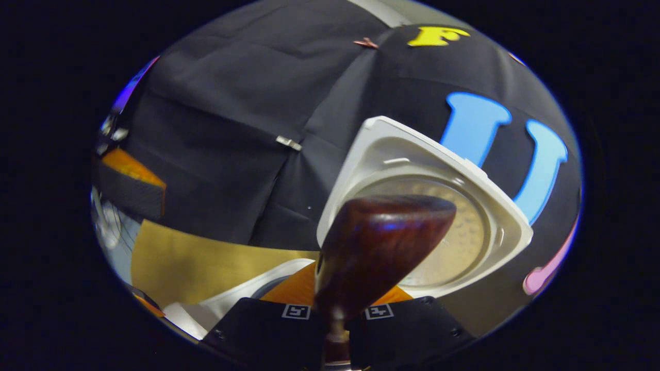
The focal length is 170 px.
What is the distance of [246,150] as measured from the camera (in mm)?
476

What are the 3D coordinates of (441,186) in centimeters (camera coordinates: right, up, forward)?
(10.0, 0.4, 12.6)

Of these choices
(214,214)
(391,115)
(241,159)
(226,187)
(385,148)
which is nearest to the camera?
(385,148)

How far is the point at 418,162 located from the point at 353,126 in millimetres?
506

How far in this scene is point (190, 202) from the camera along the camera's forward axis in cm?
58.9

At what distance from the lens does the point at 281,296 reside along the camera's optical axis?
2.86 inches

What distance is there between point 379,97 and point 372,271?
572mm

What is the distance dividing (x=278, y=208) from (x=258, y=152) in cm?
25.1

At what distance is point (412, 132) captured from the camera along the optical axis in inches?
4.67

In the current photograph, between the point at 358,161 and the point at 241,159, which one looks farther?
the point at 241,159

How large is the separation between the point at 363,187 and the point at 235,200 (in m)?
0.592

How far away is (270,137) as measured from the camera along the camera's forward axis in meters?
0.514

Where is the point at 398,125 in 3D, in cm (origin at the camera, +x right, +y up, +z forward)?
(5.8, 6.2, 12.3)

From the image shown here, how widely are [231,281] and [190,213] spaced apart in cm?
62.5

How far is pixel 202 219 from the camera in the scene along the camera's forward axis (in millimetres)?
630

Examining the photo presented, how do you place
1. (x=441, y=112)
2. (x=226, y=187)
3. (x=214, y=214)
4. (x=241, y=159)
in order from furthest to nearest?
(x=214, y=214), (x=226, y=187), (x=241, y=159), (x=441, y=112)

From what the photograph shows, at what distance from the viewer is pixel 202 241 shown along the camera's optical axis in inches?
10.12

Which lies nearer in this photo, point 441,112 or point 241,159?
point 441,112

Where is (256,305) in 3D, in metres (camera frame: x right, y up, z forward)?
(-0.037, -0.066, 0.057)

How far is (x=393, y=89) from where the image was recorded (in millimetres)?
394

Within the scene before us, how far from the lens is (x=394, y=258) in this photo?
4.4 centimetres

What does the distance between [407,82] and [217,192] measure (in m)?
0.824

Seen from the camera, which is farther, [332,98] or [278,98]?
[332,98]
